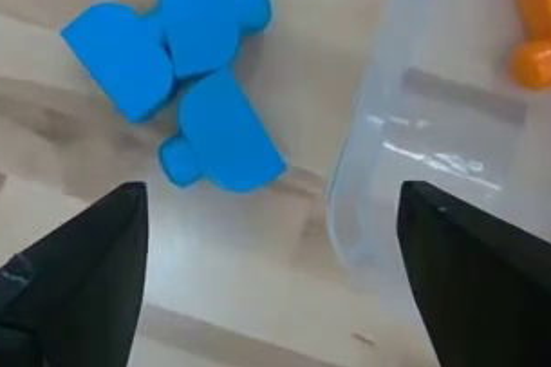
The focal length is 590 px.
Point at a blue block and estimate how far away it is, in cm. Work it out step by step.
Location: (221, 149)
Edges: (182, 96), (239, 191)
Size in the image = √((239 − 182)² + (191 − 96)²) = 111 px
True size ≈ 5.8 cm
Depth = focal length × true size ÷ size in the image = 590 × 5.8 ÷ 111 = 30.8 cm
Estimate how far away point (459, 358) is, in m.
0.086
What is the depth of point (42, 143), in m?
0.343
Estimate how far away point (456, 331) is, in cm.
8.7
